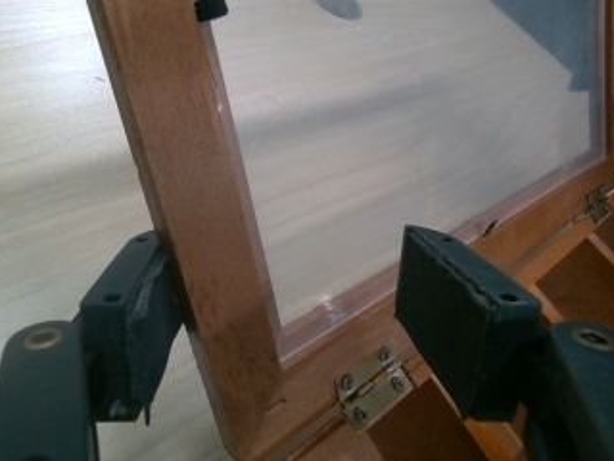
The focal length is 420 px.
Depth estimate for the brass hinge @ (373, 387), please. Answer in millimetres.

The depth is 103mm.

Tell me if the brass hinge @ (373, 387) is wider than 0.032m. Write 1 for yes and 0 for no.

0

